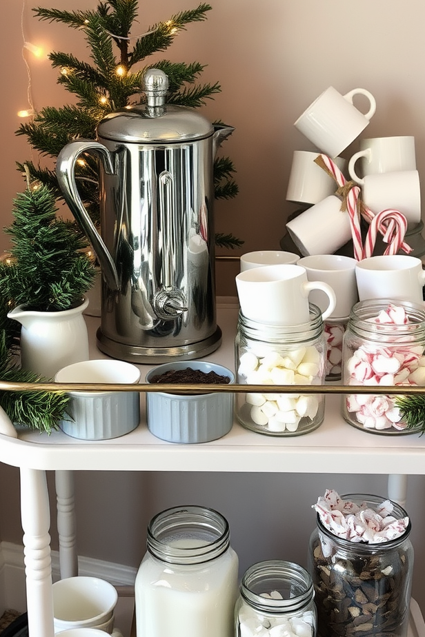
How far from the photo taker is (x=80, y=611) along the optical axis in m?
1.28

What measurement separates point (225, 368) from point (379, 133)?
0.48 metres

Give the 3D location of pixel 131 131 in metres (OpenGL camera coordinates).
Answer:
(-0.09, 0.22, -1.03)

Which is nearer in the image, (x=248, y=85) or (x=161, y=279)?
(x=161, y=279)

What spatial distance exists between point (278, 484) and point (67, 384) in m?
0.67

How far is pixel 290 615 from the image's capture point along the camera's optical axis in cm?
109

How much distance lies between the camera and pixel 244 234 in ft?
4.52

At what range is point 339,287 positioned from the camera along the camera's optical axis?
3.53 ft

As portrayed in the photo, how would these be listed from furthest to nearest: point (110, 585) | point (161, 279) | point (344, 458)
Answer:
point (110, 585), point (161, 279), point (344, 458)

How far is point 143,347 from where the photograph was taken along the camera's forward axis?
44.2 inches

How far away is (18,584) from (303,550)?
56cm

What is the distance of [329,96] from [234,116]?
0.19 meters

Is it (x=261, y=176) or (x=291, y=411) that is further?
(x=261, y=176)

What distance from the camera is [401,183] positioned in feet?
3.79

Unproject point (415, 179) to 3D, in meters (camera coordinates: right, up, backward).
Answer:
(0.27, 0.18, -1.16)

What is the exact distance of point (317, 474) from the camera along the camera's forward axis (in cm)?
148

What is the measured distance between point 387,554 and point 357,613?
87 millimetres

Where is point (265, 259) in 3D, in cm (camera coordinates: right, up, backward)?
(7, 8, -113)

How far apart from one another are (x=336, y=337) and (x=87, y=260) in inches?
12.4

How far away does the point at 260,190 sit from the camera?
1349 mm

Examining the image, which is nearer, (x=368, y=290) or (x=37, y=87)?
(x=368, y=290)

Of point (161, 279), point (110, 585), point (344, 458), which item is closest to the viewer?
point (344, 458)

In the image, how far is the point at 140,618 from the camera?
1.11 metres
